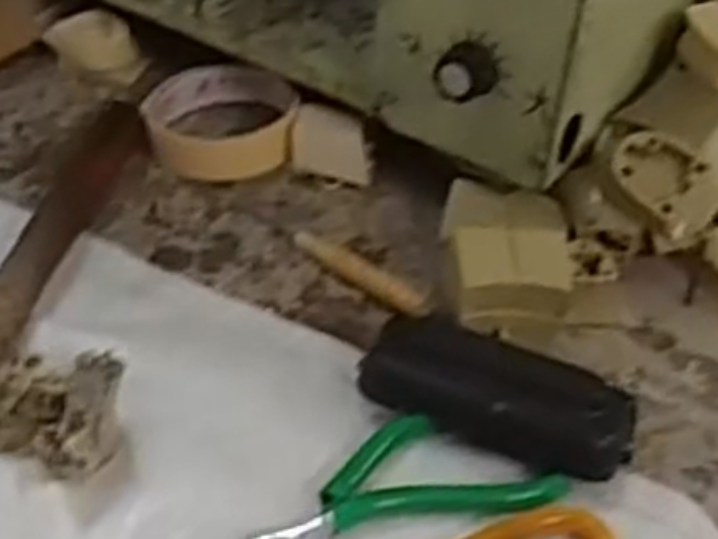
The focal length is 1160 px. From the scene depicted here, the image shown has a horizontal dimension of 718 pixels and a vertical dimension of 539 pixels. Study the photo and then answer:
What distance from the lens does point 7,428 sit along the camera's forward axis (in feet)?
1.476

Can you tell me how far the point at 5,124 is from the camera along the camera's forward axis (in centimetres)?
64.4

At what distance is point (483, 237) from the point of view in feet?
1.684

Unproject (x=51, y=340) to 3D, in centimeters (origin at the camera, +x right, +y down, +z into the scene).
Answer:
(-13.5, 3.1, 50.2)

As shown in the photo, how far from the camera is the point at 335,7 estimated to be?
2.143ft

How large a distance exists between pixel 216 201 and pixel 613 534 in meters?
0.266

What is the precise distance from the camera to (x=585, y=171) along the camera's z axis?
1.873 ft

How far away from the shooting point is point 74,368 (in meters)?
0.446

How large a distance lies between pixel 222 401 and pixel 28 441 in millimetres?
81

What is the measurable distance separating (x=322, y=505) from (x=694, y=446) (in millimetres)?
159

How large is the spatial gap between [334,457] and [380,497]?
0.076ft

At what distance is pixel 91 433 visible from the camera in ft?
1.431

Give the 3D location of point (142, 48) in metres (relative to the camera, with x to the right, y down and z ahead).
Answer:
(-0.131, -0.134, 0.688)

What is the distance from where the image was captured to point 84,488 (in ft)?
1.454

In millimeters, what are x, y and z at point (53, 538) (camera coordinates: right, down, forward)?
(-112, 98, 419)

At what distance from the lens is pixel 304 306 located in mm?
544
